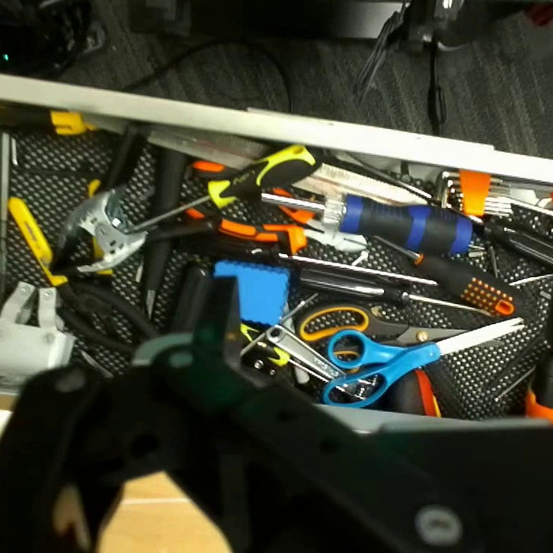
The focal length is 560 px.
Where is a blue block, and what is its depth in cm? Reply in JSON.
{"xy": [258, 292], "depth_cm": 51.8}
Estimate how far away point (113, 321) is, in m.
0.541
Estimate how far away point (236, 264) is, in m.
0.523
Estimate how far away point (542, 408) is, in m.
0.582
